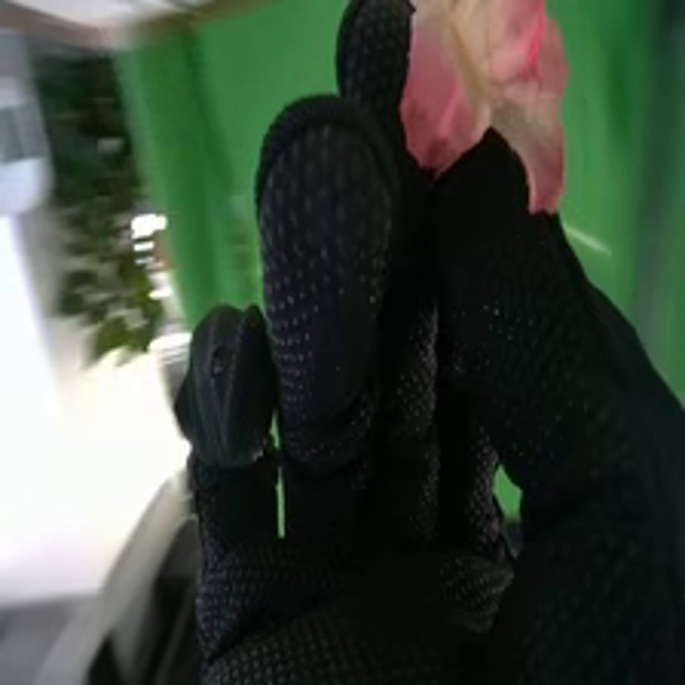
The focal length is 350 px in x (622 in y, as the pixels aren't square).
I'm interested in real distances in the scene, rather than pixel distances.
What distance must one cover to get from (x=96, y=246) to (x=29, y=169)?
455 millimetres

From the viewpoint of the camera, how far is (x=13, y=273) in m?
2.140

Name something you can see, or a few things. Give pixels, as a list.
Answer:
- pink flower (521,68)

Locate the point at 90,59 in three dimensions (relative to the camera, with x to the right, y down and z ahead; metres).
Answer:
(-1.733, -1.070, 2.321)

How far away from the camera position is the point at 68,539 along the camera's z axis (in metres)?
2.477

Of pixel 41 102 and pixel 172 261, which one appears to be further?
pixel 41 102

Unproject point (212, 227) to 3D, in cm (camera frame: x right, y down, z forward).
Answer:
(-47.6, -22.6, 123.1)

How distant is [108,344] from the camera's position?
2559mm

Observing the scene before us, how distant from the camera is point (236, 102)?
1162mm

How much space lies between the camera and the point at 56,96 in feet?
7.427

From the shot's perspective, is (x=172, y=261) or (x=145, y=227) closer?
(x=172, y=261)

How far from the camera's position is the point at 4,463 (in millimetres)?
2344

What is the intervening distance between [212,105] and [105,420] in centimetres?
222.2

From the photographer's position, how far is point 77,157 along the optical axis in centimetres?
234.0

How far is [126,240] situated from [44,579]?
1.523m

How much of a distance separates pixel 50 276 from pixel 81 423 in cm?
61.0

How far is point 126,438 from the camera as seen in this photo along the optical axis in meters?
2.856
